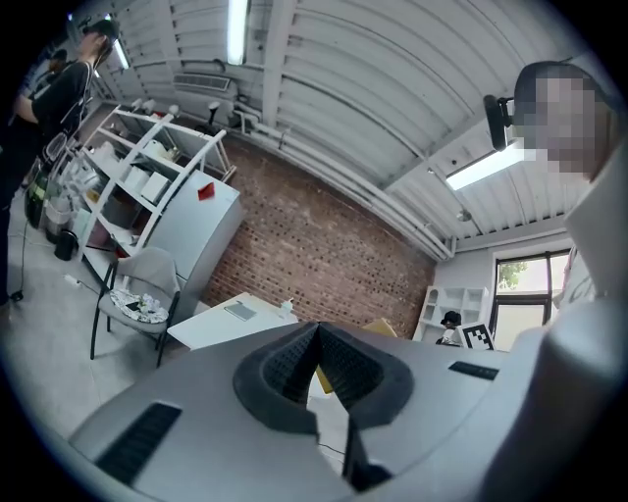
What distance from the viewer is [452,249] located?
226.3cm

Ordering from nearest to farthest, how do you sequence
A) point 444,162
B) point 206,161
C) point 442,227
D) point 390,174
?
point 444,162, point 206,161, point 390,174, point 442,227

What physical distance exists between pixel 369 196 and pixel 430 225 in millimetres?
1494

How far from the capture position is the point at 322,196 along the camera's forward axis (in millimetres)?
2089

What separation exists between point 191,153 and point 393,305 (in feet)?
12.292

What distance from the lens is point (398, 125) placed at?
1.224 m

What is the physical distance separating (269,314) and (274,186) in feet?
5.281

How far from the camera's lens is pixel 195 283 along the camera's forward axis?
114.3 cm

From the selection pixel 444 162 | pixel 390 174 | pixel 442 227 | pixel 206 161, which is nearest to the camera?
pixel 444 162

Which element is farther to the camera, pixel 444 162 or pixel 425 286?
pixel 425 286

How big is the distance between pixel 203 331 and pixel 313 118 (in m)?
2.360

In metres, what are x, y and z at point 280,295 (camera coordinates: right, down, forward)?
(-0.431, 0.556, 1.734)

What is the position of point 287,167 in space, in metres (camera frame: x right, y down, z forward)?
(-0.424, -1.229, 2.009)

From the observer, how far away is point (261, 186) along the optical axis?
6.094ft

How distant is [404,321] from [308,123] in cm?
344.4

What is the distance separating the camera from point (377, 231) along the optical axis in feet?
7.463

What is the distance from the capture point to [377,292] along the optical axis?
6.956ft

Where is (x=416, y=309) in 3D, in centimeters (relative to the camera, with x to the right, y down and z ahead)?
(186.8, 110.4, 233.7)

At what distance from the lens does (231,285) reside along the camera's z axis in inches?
62.39

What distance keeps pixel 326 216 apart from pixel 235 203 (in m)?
1.216

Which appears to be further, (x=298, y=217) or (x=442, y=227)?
(x=442, y=227)

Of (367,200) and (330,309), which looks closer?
(330,309)

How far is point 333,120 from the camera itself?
149.4 centimetres
